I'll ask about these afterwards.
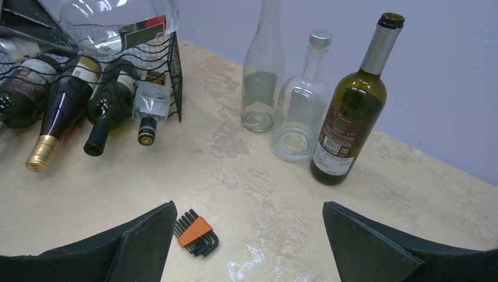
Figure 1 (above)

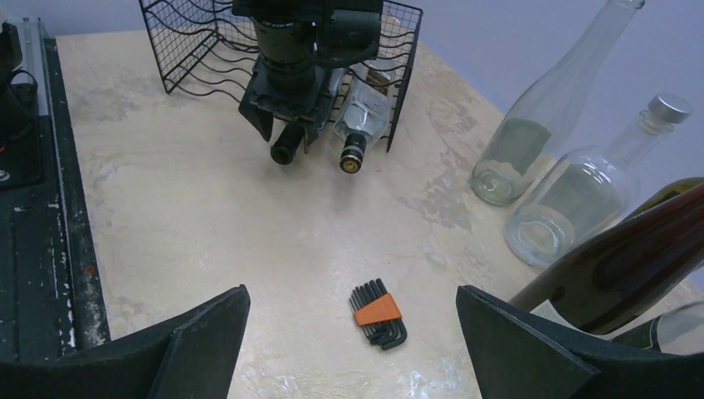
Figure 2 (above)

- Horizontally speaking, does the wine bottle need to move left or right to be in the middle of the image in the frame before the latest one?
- Left.
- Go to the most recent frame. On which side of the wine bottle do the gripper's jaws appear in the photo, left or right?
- Left.
